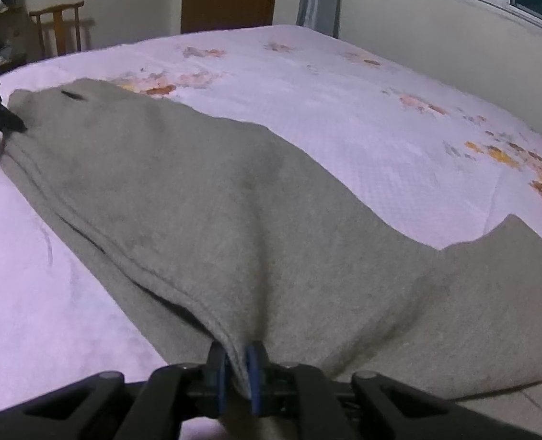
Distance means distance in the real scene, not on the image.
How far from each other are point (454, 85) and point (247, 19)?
1.266m

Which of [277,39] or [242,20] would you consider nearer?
[277,39]

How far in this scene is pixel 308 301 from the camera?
185 mm

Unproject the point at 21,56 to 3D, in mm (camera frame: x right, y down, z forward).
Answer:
(-1305, -959, 1449)

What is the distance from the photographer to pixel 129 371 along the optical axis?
15.0 centimetres

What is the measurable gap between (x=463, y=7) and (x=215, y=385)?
1877mm

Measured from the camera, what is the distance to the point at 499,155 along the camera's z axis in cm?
54.8

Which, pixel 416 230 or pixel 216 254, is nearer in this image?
pixel 216 254

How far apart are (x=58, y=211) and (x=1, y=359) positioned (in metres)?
0.112

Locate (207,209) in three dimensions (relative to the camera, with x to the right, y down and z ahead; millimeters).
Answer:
(-39, -7, 218)

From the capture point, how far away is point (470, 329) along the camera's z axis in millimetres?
184

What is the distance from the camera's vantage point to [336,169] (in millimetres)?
378

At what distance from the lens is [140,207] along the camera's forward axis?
21.9 cm

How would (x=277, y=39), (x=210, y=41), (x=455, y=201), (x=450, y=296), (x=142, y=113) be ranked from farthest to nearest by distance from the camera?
(x=277, y=39) > (x=210, y=41) > (x=455, y=201) > (x=142, y=113) > (x=450, y=296)

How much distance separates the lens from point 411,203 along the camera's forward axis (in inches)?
13.54

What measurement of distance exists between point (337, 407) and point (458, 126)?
70.5 cm

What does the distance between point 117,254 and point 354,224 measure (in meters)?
0.155

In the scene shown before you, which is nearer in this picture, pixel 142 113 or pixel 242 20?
pixel 142 113

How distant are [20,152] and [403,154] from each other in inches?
17.45

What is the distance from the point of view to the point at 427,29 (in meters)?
1.452

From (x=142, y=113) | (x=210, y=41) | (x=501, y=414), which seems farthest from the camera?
(x=210, y=41)

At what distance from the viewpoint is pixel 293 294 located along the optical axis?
0.187 m

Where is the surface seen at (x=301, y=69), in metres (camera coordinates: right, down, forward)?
(0.074, -0.351, 0.775)
